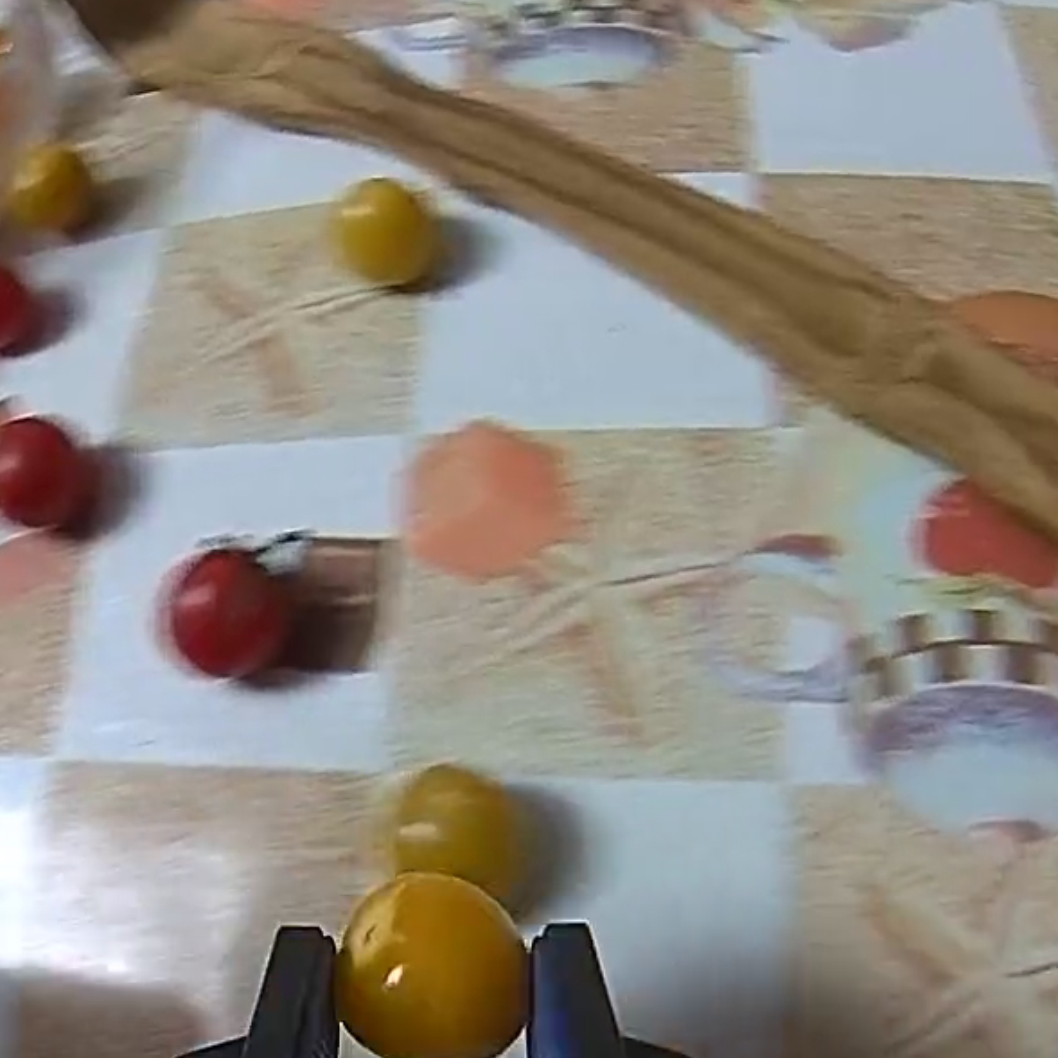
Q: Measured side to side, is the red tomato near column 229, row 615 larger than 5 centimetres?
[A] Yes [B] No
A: B
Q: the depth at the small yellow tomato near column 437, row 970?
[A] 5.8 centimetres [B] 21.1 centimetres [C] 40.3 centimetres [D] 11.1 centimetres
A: D
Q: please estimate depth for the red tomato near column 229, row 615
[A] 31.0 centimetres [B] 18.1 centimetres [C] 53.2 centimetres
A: B
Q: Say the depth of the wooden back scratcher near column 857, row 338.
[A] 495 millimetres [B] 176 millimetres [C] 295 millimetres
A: B
